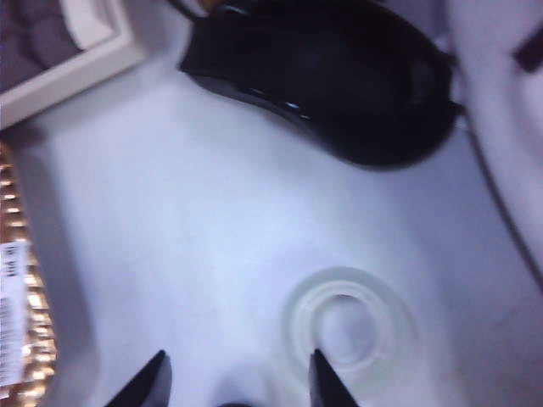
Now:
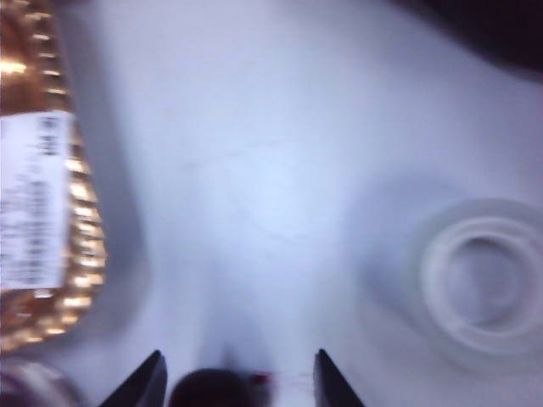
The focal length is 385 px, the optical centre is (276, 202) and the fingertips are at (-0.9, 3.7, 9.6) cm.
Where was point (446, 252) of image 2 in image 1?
[310, 309]
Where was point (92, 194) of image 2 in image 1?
[45, 302]
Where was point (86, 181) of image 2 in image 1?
[40, 293]
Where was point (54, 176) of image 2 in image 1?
[15, 292]
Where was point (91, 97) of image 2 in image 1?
[45, 220]
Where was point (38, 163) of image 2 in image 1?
[3, 283]
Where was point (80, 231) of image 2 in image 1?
[36, 333]
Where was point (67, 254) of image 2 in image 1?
[26, 354]
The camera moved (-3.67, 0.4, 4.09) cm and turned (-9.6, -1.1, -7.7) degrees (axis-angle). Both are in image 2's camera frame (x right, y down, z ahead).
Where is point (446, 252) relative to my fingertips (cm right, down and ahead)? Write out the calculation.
Same point in image 1: (310, 309)
Lens distortion: small
Corrected for the turn = (310, 309) rotated by (9.6, 1.1, 7.7) degrees = (306, 246)
Parallax in x = 306 − 446 = -140 px
Pixels from centre = 306 − 276 = 30 px
Depth = (focal length × move right − pixels from centre × move ahead) / parallax = (385 × (-3.67) − 30 × 4.09) / (-140) = (-1412.95 − 122.7) / (-140) = -1535.65 / (-140) = 11.0 cm
Right of the camera = (x − centre x) × depth / focal length = (446 − 276) × 11.0 / 385 = 4.9 cm
Down from the camera = (y − centre y) × depth / focal length = (252 − 202) × 11.0 / 385 = 1.4 cm
From the fingertips = (right, down, depth) − fingertips = (4.9, 1.4, 11.0) − (-0.9, 3.7, 9.6) = (5.8, -2.3, 1.4) cm
If I closed now, would that point be between the fingertips? no
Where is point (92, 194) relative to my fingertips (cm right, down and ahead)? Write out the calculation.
Same point in image 1: (45, 302)
Lens distortion: small
Corrected for the turn = (45, 302) rotated by (9.6, 1.1, 7.7) degrees = (53, 205)
Parallax in x = 53 − 92 = -39 px
Pixels from centre = 53 − 276 = -223 px
Depth = (focal length × move right − pixels from centre × move ahead) / parallax = (385 × (-3.67) − (-223) × 4.09) / (-39) = (-1412.95 − (-912.07)) / (-39) = -500.88 / (-39) = 12.8 cm
Right of the camera = (x − centre x) × depth / focal length = (92 − 276) × 12.8 / 385 = -6.1 cm
Down from the camera = (y − centre y) × depth / focal length = (194 − 202) × 12.8 / 385 = -0.3 cm
From the fingertips = (right, down, depth) − fingertips = (-6.1, -0.3, 12.8) − (-0.9, 3.7, 9.6) = (-5.2, -4.0, 3.2) cm
If I closed now, would that point be between the fingertips? no
